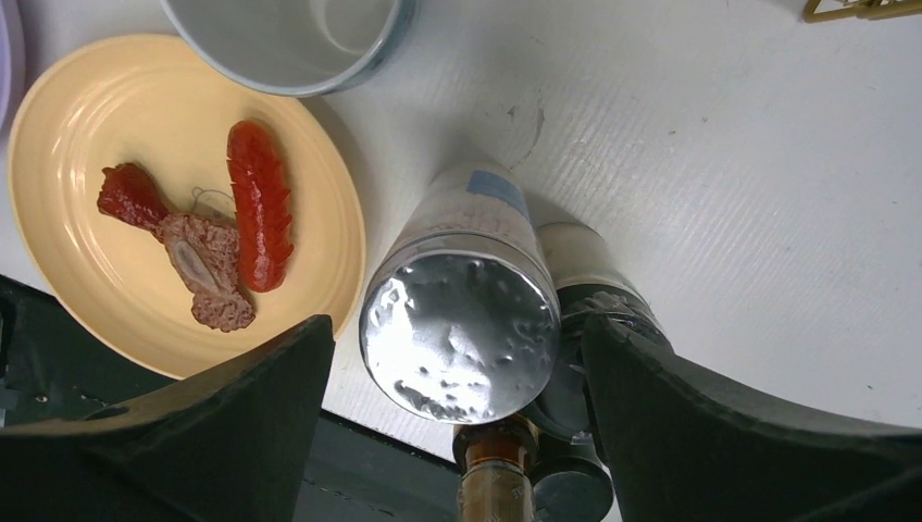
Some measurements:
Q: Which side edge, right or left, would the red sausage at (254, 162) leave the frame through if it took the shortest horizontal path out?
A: left
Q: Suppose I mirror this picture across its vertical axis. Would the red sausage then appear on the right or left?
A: right
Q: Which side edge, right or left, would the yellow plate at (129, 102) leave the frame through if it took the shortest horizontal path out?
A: left
